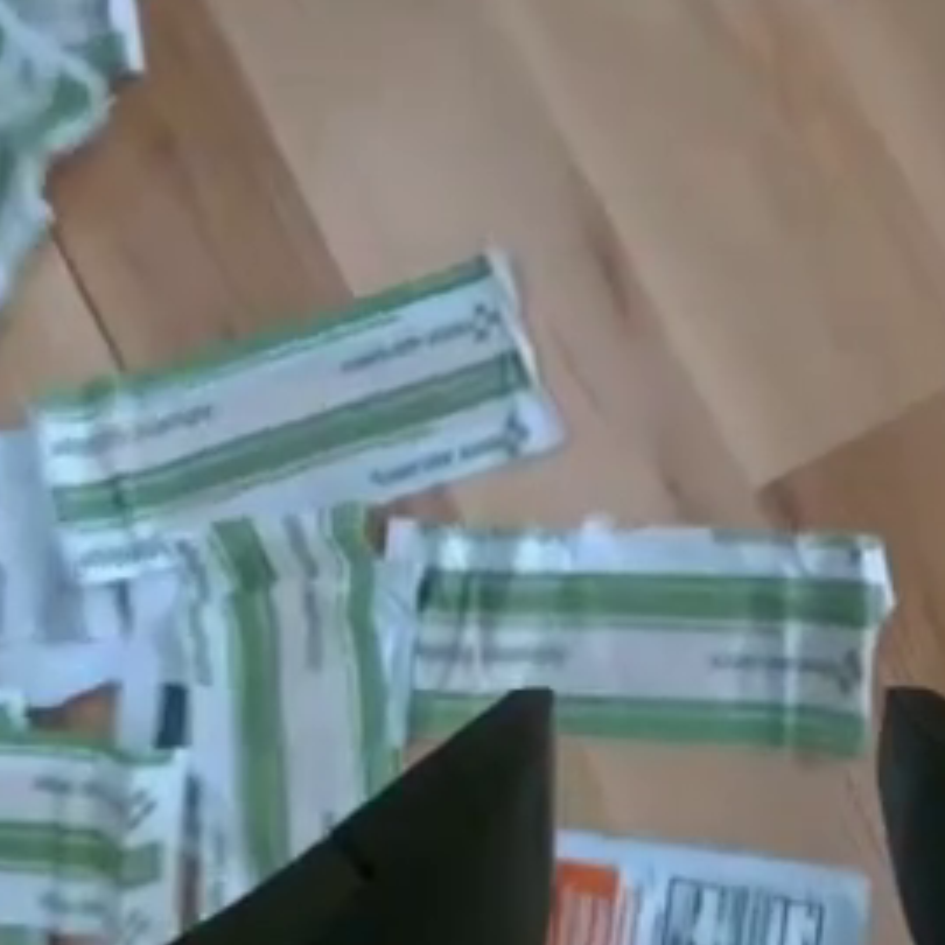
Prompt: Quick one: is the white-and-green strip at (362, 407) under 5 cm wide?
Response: yes

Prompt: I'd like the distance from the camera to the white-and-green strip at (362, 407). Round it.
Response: roughly 19 cm

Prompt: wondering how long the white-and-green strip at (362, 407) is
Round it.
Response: roughly 9 cm

